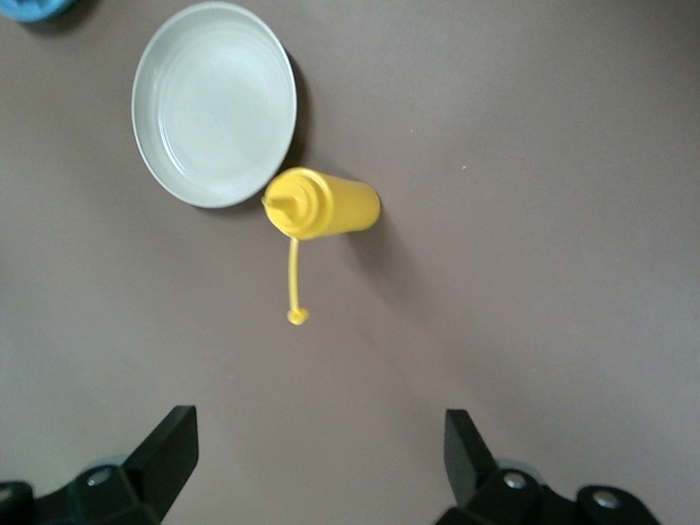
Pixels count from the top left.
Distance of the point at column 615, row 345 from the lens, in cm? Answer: That's 35.9 cm.
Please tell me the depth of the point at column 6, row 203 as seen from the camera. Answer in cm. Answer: Its depth is about 57.5 cm.
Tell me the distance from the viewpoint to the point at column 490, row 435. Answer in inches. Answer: 15.9 in.
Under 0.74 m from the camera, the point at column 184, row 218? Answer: yes
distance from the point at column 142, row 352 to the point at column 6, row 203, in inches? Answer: I get 11.4 in.
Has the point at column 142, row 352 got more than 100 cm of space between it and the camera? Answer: no
